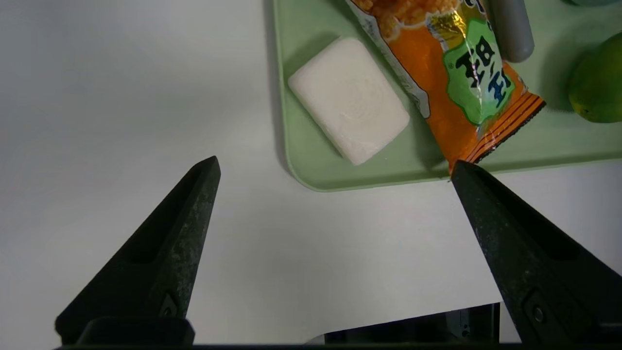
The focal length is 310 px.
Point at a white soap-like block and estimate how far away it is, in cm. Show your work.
Pixel: (340, 86)
Endpoints: (317, 54), (385, 145)
Span in pixels = sqrt((385 - 317)^2 + (145 - 54)^2) = 114 px
Real span: about 8.5 cm
Depth = focal length * real span / span in pixels = 310 * 8.5 / 114 = 23.1 cm
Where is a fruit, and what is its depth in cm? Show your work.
Pixel: (595, 91)
Endpoints: (595, 49), (595, 122)
Span in pixels = 122 - 49 = 73 px
Real span: about 6.0 cm
Depth = focal length * real span / span in pixels = 310 * 6.0 / 73 = 25.5 cm
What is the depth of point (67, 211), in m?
0.242
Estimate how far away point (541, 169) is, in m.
0.305
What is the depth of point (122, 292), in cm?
6.6
